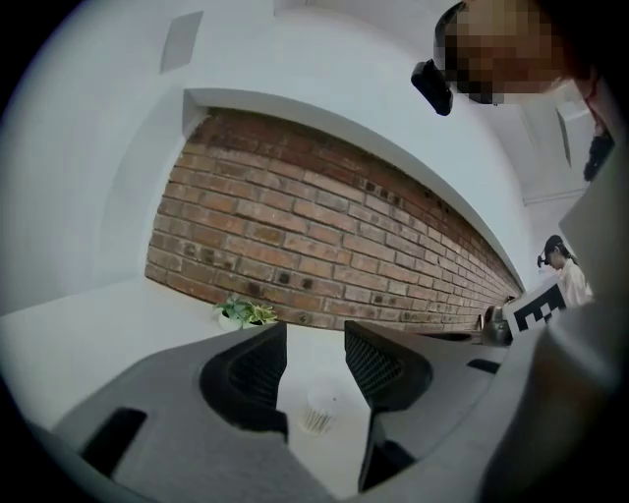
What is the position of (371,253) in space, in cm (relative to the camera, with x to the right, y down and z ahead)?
(21.2, 1.4, 52.7)

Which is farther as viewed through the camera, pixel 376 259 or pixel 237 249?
pixel 376 259

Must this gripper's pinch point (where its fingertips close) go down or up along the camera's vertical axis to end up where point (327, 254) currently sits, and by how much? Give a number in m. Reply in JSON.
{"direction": "up", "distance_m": 0.038}

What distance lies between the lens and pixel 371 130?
0.369 metres

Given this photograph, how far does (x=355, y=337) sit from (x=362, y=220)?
19.32 inches

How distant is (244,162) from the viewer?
43.3 centimetres

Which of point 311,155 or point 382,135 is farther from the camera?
point 311,155

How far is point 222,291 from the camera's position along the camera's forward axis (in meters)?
0.418

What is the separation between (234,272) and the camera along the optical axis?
0.427 m

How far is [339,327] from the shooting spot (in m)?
0.502

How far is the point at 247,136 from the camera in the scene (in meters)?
0.432

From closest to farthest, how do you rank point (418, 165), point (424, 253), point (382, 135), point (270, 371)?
point (270, 371)
point (382, 135)
point (418, 165)
point (424, 253)

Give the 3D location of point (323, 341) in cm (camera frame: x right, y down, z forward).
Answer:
(3.1, 27.7, 40.8)

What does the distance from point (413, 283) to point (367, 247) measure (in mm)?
296

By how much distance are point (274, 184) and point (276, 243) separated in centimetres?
19.5

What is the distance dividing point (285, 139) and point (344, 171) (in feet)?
0.813

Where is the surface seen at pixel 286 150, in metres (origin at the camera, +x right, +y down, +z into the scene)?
(-0.095, -0.351, 0.462)

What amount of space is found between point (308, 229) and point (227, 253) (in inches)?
10.51

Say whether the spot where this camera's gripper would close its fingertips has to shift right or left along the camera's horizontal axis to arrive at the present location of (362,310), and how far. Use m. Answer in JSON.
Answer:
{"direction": "right", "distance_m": 0.174}

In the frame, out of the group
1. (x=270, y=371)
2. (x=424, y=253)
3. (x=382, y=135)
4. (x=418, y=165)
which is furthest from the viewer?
(x=424, y=253)

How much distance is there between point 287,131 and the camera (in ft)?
1.515

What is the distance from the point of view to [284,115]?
388mm

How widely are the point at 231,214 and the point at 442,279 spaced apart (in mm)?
993

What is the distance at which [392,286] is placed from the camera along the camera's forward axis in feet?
1.807

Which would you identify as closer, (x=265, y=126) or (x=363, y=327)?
(x=363, y=327)

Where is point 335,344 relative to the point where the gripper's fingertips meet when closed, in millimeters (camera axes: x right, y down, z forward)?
(59, 233, 295)

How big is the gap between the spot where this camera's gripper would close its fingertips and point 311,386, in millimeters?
236
